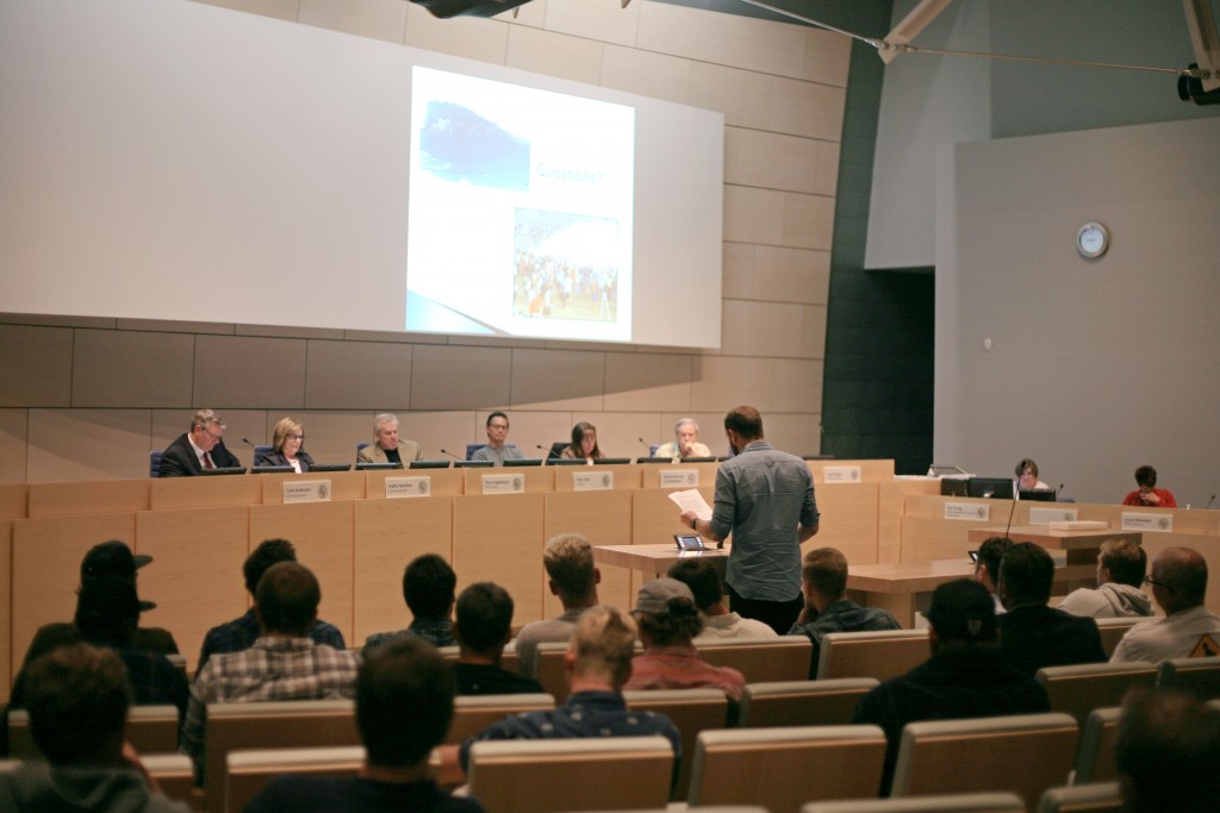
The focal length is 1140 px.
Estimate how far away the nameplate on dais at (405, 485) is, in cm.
643.8
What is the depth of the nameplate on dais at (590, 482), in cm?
708.6
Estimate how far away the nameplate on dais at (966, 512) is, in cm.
750.4
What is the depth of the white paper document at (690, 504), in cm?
525.0
